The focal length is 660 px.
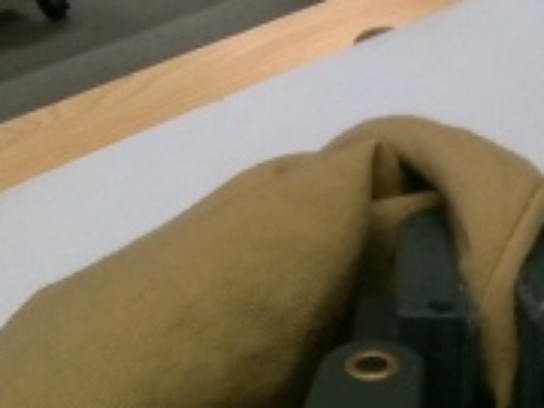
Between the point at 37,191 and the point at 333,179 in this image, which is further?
the point at 37,191

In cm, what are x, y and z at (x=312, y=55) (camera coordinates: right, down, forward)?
(3.3, -11.5, 51.6)

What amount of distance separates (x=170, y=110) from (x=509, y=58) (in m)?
0.24

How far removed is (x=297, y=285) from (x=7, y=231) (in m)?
0.33

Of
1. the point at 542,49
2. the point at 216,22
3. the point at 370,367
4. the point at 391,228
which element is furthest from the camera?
the point at 216,22

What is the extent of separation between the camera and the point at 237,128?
1.430ft

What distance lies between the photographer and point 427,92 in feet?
1.44

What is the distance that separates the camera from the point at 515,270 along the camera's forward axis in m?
0.09

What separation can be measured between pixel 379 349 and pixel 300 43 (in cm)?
47.7

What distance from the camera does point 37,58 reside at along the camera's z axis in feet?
5.41

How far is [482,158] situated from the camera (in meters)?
0.11

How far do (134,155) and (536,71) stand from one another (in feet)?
0.90

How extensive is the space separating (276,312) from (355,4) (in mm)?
498

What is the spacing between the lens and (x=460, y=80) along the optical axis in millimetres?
442

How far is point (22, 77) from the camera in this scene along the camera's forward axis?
1.60 metres

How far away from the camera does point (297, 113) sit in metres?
0.44

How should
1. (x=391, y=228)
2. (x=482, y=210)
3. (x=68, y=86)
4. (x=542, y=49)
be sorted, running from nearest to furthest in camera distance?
(x=482, y=210)
(x=391, y=228)
(x=542, y=49)
(x=68, y=86)

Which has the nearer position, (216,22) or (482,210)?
(482,210)

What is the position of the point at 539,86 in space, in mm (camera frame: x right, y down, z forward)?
(183, -82, 427)

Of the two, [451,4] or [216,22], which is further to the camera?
[216,22]

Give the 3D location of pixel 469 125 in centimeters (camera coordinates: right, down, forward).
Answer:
(12.7, -5.1, 40.8)

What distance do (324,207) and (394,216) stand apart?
0.01 meters

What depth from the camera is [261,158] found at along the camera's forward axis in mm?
412
